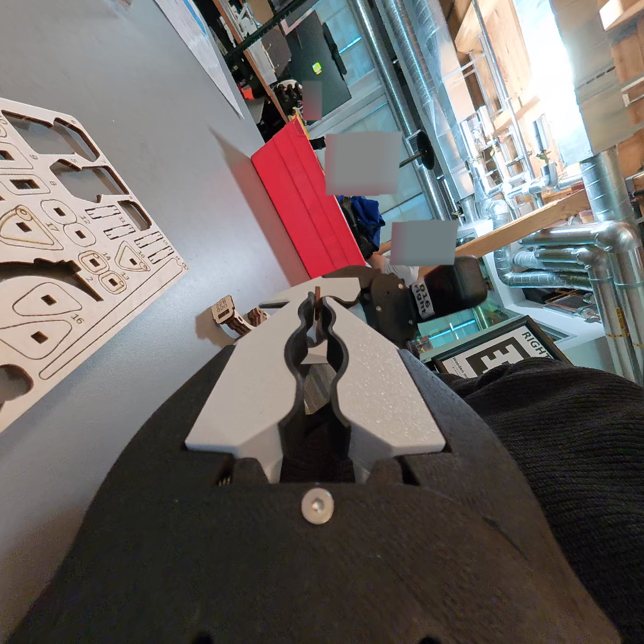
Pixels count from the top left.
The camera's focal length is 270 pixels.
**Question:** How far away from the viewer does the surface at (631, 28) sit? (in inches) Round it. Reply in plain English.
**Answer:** Along the camera's viewing axis, the surface at (631, 28) is 83 in out.

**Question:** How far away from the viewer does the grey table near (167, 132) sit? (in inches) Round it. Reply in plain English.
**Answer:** Along the camera's viewing axis, the grey table near (167, 132) is 9 in out.

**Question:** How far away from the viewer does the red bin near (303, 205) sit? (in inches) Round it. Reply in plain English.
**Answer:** Along the camera's viewing axis, the red bin near (303, 205) is 19 in out.

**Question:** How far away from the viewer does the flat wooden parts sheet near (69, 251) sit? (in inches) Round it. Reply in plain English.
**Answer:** Along the camera's viewing axis, the flat wooden parts sheet near (69, 251) is 4 in out.

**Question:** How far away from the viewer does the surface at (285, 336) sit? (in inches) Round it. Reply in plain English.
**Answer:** Along the camera's viewing axis, the surface at (285, 336) is 4 in out.

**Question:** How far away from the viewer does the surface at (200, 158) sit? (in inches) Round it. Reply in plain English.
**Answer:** Along the camera's viewing axis, the surface at (200, 158) is 11 in out.

